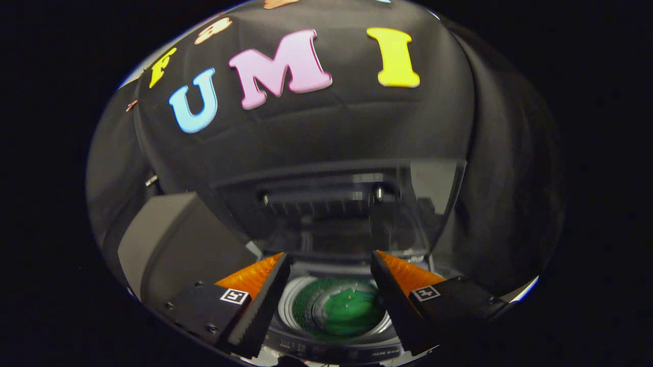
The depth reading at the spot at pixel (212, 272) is 23.1 centimetres.
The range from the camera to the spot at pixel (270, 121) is 58.9 centimetres.
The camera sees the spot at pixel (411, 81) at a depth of 45.6 centimetres.
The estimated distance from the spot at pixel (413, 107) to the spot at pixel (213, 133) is 89.1 centimetres.
